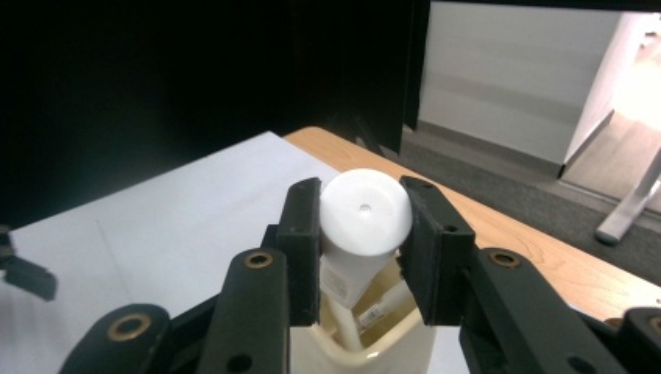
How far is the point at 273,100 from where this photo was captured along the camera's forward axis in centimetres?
110.0

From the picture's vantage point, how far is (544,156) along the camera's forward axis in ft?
5.00

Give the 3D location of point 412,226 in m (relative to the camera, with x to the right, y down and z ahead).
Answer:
(0.022, 0.011, 0.093)

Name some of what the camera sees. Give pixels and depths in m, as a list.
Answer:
- white tube (364,214): 0.093 m

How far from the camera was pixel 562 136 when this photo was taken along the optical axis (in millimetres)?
1436

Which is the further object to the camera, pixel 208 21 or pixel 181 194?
pixel 208 21

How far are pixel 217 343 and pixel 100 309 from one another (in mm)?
357

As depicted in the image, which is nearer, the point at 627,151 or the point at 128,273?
the point at 128,273

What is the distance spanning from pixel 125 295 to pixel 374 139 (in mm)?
1227

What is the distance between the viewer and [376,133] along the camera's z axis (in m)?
1.44

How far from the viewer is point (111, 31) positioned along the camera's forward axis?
2.315ft

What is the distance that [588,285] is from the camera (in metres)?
0.34

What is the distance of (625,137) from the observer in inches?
69.91

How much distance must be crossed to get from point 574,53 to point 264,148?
1.34m

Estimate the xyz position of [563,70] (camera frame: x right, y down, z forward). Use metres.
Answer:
(0.923, -0.457, 1.328)

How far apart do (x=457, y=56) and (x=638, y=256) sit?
3.521 ft

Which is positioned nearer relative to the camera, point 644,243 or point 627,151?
point 644,243

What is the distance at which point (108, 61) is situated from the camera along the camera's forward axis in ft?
2.35
